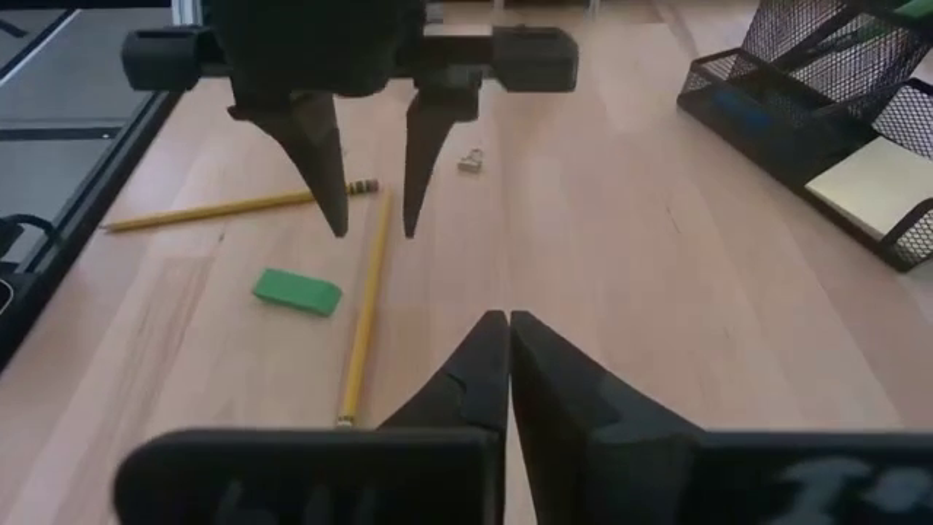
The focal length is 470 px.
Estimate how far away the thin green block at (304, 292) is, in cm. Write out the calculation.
True size ≈ 5.2 cm
Edges: (258, 280), (338, 302)
Size in the image = √((338 - 258)² + (302 - 280)²) = 83 px
Depth = focal length · true size / size in the image = 470 · 5.2 / 83 = 29.4 cm
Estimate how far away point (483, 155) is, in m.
0.365
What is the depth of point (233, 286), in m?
0.290
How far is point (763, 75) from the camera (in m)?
0.383
